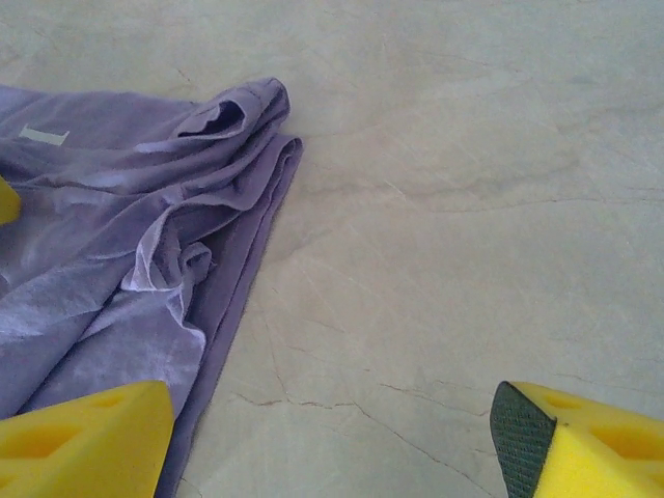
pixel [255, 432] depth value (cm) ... 21
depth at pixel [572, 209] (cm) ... 21
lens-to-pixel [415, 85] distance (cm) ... 26
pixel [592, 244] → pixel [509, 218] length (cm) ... 4
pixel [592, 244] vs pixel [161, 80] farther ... pixel [161, 80]
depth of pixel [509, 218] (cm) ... 21
